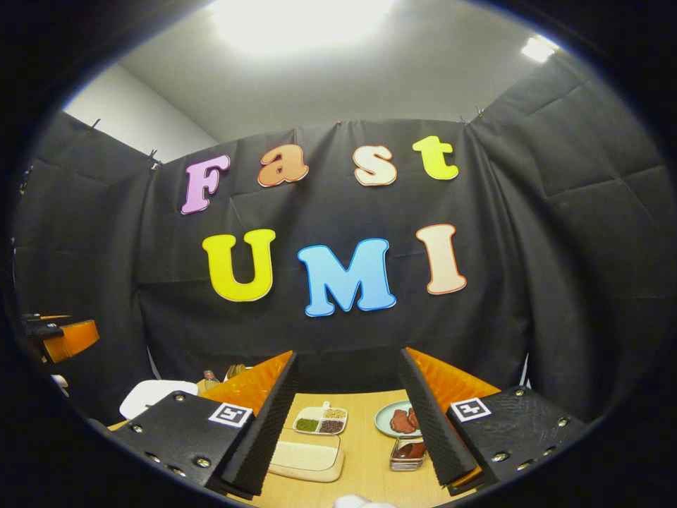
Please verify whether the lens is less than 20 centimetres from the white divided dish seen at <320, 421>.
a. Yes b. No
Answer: b. No
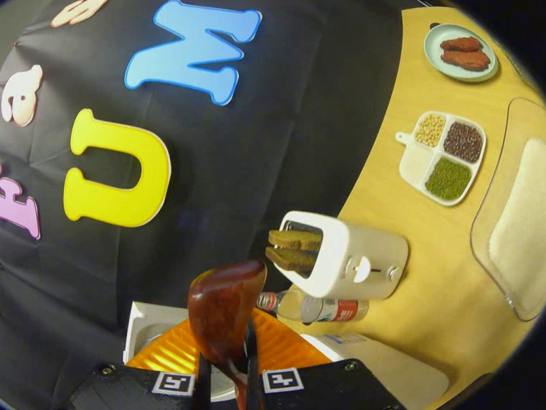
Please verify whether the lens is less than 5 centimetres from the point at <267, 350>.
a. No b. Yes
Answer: a. No
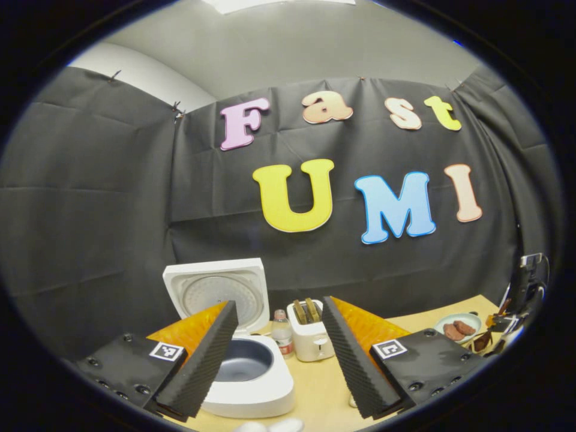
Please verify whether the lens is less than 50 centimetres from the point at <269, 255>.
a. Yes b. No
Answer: b. No
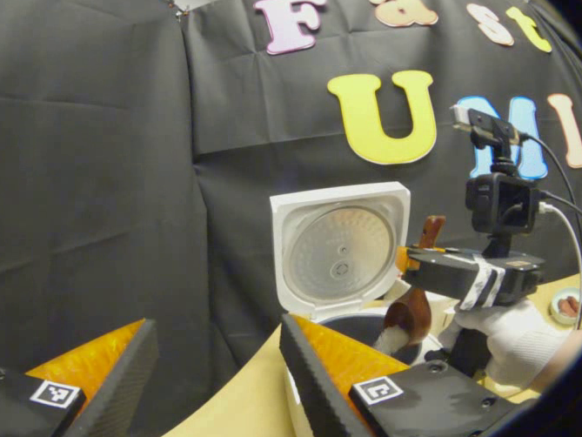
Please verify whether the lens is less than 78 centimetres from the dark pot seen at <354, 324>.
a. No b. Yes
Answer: b. Yes
